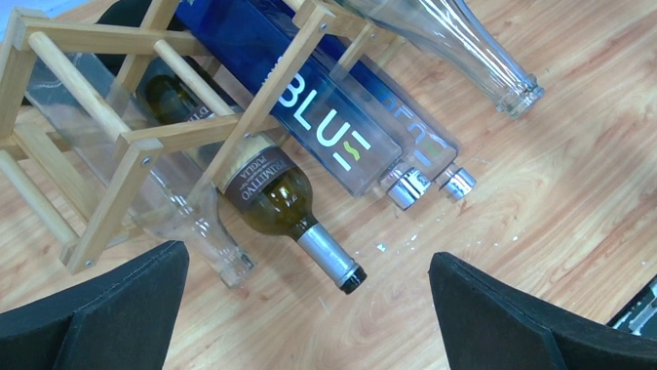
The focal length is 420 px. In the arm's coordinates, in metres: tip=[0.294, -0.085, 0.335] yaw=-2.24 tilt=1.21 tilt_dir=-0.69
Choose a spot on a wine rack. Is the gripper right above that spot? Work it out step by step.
Wine rack: pixel (10, 141)
Going straight down, the gripper lands at: (289, 316)
Gap right in the image ≈ -0.223 m
Gap up in the image ≈ 0.112 m
Image right, in the arm's axes = (cos(yaw), sin(yaw)) = (cos(-2.24), sin(-2.24)) = (-0.620, -0.784)
Image up, in the arm's axes = (-sin(yaw), cos(yaw)) = (0.784, -0.620)
Move = gap right × image right + gap up × image up = -0.223 × (-0.620, -0.784) + 0.112 × (0.784, -0.620) = (0.226, 0.105) m
Target = tip + move = (0.294, -0.085) + (0.226, 0.105) = (0.520, 0.020) m
Distance to move = √(0.226² + 0.105²) = 0.249 m
Lined up (within 0.02 m)? 0.249 ≥ 0.02, so no
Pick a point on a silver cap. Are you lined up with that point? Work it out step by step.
Silver cap: pixel (411, 185)
Going straight down, the gripper lands at: (289, 316)
Gap right in the image ≈ 0.093 m
Gap up in the image ≈ 0.095 m
Image right, in the arm's axes = (cos(yaw), sin(yaw)) = (cos(-2.24), sin(-2.24)) = (-0.620, -0.784)
Image up, in the arm's axes = (-sin(yaw), cos(yaw)) = (0.784, -0.620)
Move = gap right × image right + gap up × image up = 0.093 × (-0.620, -0.784) + 0.095 × (0.784, -0.620) = (0.017, -0.132) m
Target = tip + move = (0.294, -0.085) + (0.017, -0.132) = (0.311, -0.217) m
Distance to move = √(0.017² + (-0.132)²) = 0.133 m
Lined up (within 0.02 m)? 0.133 ≥ 0.02, so no
